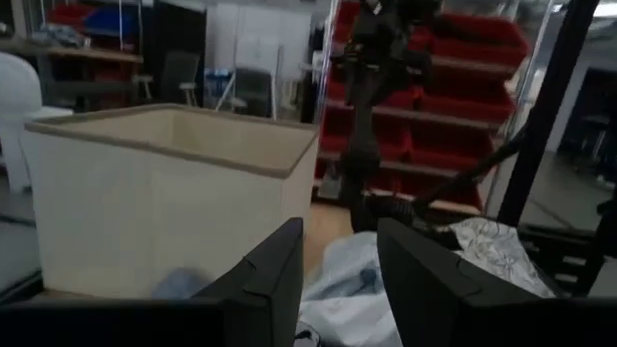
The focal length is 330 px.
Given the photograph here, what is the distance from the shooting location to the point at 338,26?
1.85 m

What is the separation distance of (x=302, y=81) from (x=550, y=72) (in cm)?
421.5

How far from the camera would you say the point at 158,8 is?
4140mm

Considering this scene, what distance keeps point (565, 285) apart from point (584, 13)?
1.965 ft

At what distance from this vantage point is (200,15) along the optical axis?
14.922ft

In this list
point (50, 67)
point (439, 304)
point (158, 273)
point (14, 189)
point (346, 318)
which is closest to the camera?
point (439, 304)

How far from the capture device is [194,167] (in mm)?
311

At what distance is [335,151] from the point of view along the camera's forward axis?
203.9cm

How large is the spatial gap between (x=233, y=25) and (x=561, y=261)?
4.93 meters

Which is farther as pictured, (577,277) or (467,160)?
(467,160)

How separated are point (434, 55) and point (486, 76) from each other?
1.211ft

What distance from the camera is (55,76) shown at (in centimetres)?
341.5

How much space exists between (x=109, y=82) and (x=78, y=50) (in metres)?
0.44

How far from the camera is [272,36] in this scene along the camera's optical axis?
15.333ft

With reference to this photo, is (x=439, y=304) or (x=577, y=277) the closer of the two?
(x=439, y=304)

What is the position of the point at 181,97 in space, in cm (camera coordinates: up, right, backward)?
(83.2, -139.8, -359.0)

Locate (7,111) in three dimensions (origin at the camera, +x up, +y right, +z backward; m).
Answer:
(0.387, -1.888, -2.059)

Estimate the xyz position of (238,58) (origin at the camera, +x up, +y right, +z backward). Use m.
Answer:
(1.681, -1.026, -4.778)

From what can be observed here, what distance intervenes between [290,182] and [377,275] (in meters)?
0.16

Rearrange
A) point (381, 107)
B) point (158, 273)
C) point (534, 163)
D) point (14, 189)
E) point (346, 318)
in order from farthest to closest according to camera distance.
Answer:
point (14, 189) > point (381, 107) > point (534, 163) > point (158, 273) > point (346, 318)

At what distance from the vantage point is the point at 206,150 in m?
0.59

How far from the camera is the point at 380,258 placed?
104 millimetres

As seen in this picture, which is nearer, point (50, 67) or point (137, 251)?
point (137, 251)
